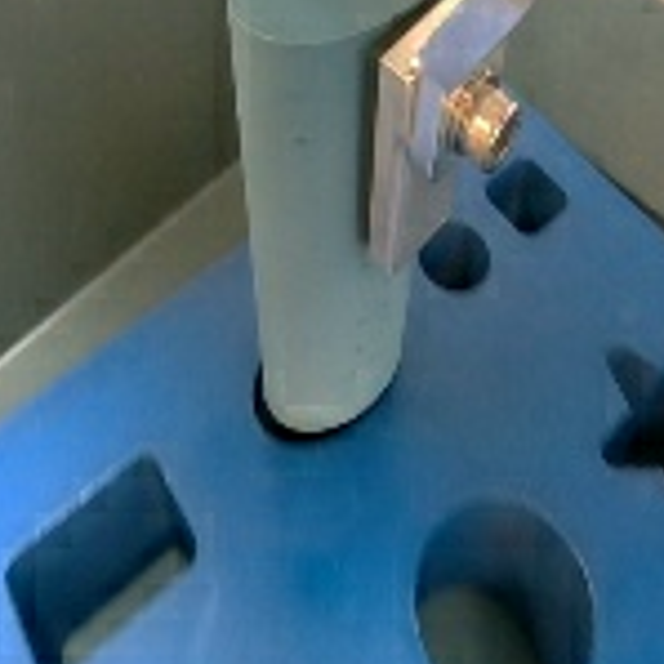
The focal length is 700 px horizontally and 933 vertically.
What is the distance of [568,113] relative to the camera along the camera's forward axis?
30.4 centimetres

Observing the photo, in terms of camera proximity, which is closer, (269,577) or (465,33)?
(465,33)

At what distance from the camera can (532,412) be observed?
0.19 metres

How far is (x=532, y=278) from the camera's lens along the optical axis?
8.46 inches

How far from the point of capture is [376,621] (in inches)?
6.59

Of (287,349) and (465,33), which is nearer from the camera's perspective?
(465,33)

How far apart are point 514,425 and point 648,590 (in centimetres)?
4.4

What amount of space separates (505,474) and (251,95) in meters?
0.11

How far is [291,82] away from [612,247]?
14.5 cm

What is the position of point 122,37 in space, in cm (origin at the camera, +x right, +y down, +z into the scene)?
(-7.7, -8.1, 25.0)

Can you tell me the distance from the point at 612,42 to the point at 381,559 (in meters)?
0.21

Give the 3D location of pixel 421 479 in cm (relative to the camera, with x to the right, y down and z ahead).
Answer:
(2.3, 2.9, 18.4)

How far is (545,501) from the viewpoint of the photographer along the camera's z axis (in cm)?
18.2

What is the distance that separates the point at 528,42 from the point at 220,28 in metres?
0.14

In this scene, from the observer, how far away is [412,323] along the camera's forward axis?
207mm

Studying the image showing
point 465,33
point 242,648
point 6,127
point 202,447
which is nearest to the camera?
point 465,33

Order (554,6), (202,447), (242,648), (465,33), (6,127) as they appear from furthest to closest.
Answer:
1. (554,6)
2. (6,127)
3. (202,447)
4. (242,648)
5. (465,33)

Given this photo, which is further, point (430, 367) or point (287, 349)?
point (430, 367)

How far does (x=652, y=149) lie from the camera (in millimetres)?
286

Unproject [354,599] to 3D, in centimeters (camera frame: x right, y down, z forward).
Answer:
(0.5, 4.8, 17.0)

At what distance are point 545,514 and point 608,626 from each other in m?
0.02

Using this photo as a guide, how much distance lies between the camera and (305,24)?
0.360 feet

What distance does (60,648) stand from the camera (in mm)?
204
